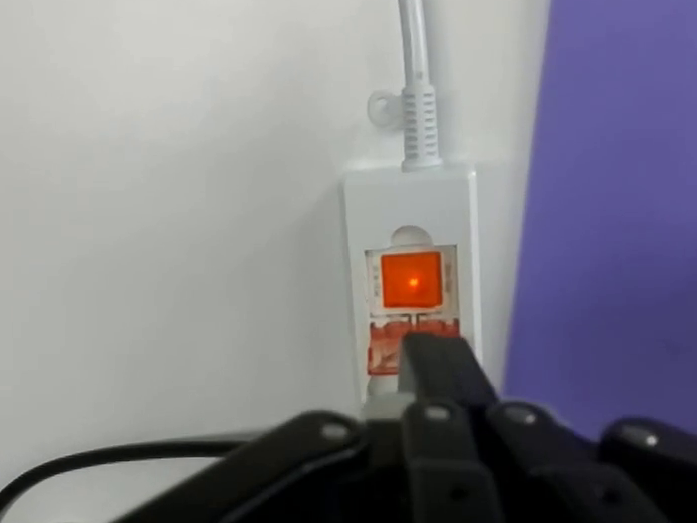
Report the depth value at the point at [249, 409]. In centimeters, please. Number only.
32.6

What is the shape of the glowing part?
It is roughly square.

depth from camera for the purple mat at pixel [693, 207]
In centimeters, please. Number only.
29.4

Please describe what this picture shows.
A black gripper is positioned over a white device with a lit orange switch and a white cable, set on a white surface beside a purple area.

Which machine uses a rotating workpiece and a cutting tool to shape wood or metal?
A lathe

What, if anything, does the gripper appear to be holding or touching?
Possibly the white device; contact is unclear

